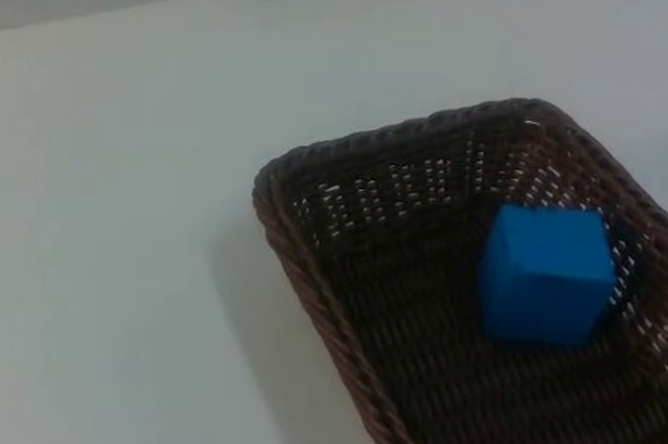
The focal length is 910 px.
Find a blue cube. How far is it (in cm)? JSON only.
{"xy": [544, 273], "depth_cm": 44.5}
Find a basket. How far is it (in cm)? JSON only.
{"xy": [392, 136], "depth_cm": 51.5}
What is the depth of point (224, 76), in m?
0.670
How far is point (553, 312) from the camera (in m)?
0.463
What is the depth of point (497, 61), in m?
0.666
